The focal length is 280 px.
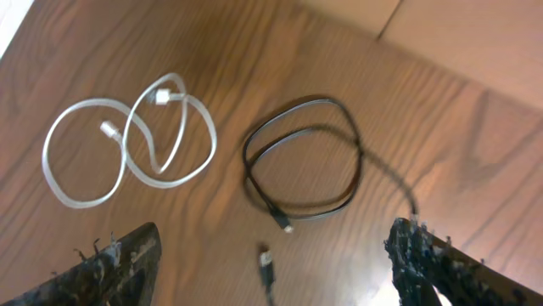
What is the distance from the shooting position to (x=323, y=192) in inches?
11.56

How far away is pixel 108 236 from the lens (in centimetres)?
31.4

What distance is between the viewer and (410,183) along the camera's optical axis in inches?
11.22

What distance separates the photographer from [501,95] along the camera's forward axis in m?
0.283

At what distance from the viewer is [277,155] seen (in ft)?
0.991

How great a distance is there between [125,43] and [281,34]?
0.189m

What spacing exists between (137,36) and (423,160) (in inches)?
14.02

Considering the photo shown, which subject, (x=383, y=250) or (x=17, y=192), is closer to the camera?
(x=383, y=250)

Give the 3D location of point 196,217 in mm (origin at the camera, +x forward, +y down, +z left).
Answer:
(306, 73, 81)

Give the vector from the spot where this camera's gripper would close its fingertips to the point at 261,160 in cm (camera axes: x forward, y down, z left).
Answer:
(20.9, -2.6, 0.8)

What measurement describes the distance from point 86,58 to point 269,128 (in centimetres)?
24.5

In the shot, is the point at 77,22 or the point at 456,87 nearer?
the point at 456,87

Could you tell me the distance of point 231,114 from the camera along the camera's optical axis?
1.022 feet

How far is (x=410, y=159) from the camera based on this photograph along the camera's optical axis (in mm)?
287

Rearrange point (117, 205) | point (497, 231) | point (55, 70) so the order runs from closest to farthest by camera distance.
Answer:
point (497, 231)
point (117, 205)
point (55, 70)

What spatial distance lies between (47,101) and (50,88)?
1.6 cm

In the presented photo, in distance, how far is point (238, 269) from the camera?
0.296 metres

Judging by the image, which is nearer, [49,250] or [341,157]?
[341,157]

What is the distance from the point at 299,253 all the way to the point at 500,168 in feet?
0.727

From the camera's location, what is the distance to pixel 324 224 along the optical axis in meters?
0.291

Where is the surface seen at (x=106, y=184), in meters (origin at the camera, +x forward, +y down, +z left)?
(0.320, 0.039, 0.190)

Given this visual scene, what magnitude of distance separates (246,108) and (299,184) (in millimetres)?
102

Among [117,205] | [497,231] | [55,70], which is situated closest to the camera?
[497,231]

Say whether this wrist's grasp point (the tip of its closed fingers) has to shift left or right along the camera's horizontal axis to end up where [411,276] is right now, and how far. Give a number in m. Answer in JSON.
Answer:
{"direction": "right", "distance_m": 0.042}

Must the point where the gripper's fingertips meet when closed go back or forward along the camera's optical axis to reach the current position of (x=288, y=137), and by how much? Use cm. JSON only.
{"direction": "forward", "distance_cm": 20.5}

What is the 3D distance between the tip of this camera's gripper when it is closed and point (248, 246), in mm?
214

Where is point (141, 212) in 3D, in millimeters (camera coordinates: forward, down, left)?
(312, 70, 145)
